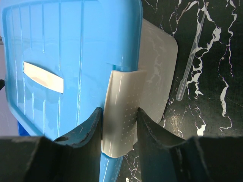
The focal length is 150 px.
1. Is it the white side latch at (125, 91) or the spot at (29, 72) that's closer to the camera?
The white side latch at (125, 91).
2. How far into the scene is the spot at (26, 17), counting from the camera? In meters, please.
Roughly 0.228 meters.
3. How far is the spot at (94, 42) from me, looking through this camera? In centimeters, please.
Roughly 13.6 centimeters.
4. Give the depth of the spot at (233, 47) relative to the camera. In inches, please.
Roughly 8.5 inches.
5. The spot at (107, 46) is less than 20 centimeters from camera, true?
Yes.
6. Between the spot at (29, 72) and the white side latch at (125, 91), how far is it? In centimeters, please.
Roughly 20.5 centimeters.
